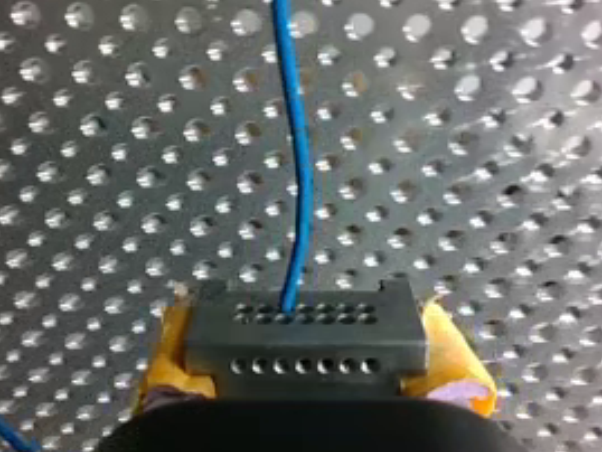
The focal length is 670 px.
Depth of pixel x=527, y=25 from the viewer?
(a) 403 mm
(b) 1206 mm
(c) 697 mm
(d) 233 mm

(d) 233 mm

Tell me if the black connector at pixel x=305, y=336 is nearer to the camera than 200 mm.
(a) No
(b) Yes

(b) Yes

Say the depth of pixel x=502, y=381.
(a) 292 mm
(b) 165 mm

(a) 292 mm

